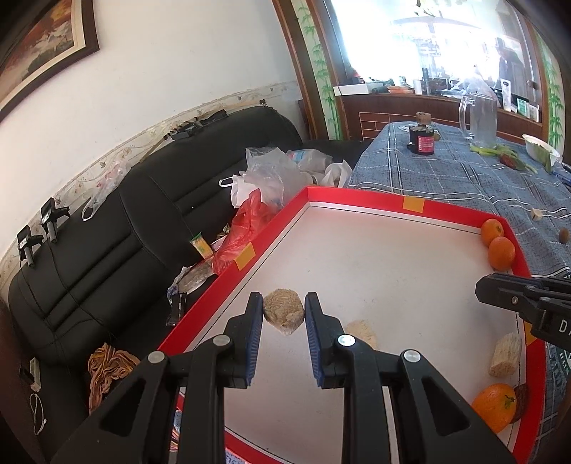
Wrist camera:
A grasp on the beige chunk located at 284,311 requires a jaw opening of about 2.4 centimeters.
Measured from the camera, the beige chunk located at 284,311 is 11.1 centimeters away.
